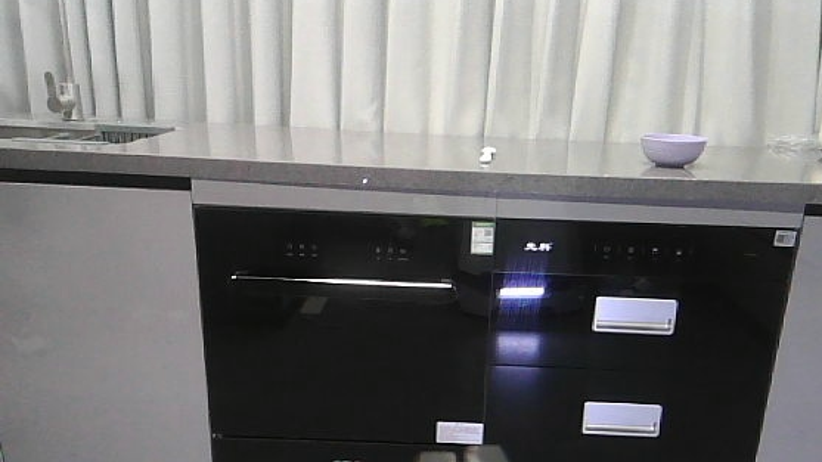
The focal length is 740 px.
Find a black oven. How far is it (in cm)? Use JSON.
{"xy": [346, 319], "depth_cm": 149.0}
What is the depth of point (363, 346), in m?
1.510
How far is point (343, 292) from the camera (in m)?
1.467
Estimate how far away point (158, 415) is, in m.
1.550
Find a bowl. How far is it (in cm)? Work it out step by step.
Location: (667, 149)
Opposite edges: (642, 149), (703, 149)
Apparent span = 703 - 642 = 61 px
Real span ≈ 11.6 cm
Distance = focal length × real span / apparent span = 740 × 11.6 / 61 = 140.7 cm
